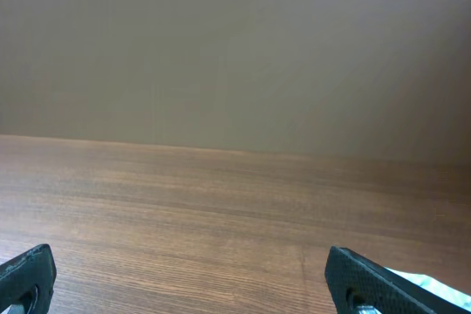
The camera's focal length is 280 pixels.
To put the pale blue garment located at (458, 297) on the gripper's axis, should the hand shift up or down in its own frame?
down

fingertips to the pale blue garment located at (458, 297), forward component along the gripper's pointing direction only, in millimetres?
126 mm

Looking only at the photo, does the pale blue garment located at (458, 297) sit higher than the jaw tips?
no

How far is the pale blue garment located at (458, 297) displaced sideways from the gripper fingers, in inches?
10.2 in to the right

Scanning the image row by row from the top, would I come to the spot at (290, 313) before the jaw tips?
no

